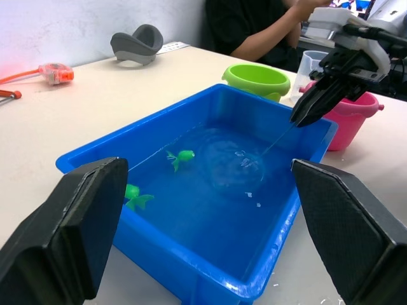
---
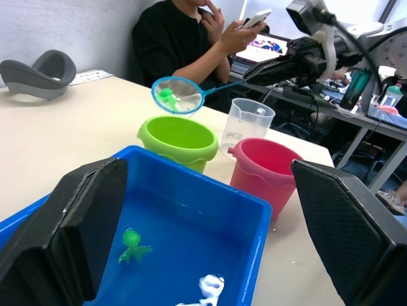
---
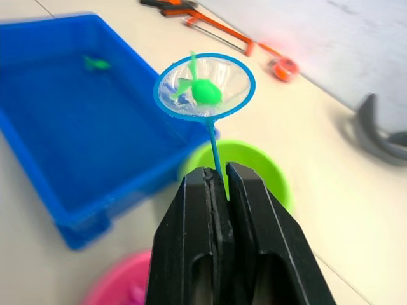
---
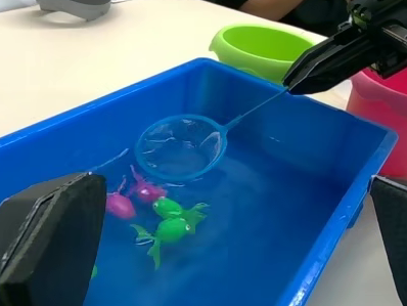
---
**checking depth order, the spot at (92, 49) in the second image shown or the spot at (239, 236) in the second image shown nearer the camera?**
spot at (239, 236) in the second image shown

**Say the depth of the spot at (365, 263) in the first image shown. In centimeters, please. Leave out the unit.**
6.1

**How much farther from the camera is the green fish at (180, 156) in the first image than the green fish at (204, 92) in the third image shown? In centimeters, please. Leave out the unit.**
17.5

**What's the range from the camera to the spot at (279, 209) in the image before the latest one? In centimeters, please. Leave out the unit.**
6.7

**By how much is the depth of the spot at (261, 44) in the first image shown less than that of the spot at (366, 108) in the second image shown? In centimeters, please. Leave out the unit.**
29.9

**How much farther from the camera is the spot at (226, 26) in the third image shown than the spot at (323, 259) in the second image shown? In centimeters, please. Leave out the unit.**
57.3

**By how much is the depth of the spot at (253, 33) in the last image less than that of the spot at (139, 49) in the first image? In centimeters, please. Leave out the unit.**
22.0

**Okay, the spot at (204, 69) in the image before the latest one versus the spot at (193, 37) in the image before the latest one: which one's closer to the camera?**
spot at (204, 69) in the image before the latest one

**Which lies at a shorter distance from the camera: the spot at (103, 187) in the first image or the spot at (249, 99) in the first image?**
spot at (103, 187) in the first image

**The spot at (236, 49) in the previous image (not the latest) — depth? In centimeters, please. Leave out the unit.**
59.8

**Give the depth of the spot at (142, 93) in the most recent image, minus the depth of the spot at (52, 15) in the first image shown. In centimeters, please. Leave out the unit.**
-27.9

